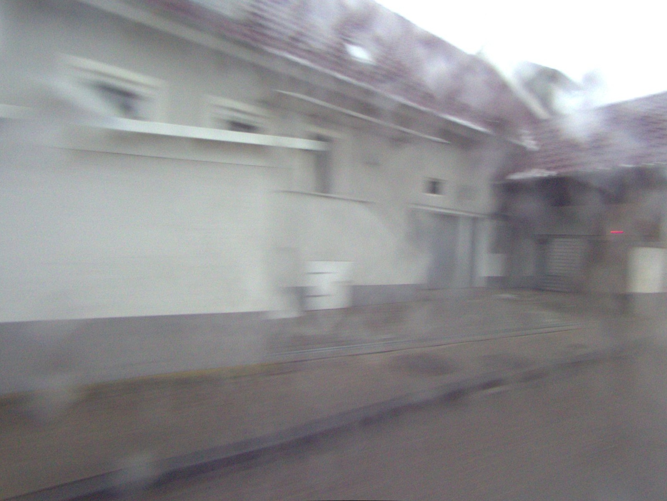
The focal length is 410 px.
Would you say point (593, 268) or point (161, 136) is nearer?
point (161, 136)

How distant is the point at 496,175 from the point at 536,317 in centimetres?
621

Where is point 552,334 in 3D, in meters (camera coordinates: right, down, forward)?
(3.71, 1.37, 6.73)

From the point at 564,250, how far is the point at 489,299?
18.4ft

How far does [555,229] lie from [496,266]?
7.84 feet

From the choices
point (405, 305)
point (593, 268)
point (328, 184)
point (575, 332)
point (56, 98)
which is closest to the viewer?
point (56, 98)

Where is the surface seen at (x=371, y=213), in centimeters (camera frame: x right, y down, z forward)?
(82, -76, 864)

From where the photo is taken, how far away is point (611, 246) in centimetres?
1376

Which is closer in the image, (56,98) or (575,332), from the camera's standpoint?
(56,98)

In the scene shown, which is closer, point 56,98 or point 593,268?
point 56,98

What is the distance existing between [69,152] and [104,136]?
32cm

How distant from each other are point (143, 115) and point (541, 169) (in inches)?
427

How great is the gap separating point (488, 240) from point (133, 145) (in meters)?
11.7

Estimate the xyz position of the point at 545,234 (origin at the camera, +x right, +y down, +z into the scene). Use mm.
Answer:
(8300, -588, 15625)

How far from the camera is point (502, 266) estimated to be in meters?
13.9

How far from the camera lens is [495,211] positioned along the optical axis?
13.6 metres

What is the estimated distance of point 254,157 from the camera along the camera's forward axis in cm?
457

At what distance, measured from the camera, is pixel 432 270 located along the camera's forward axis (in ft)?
39.3

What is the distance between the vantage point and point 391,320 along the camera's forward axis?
686cm

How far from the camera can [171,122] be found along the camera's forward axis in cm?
404

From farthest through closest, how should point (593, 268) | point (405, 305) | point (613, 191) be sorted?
point (593, 268), point (613, 191), point (405, 305)

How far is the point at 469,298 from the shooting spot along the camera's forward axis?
9677 mm

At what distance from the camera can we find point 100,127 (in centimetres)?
388
